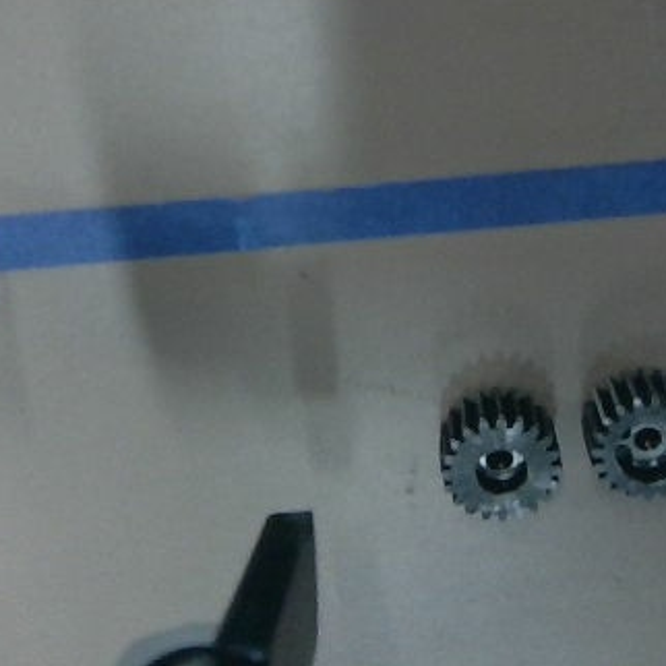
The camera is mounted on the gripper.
Q: How far do the arm's fingertips sit from the gear seen at (499, 443)?
A: 1.9 centimetres
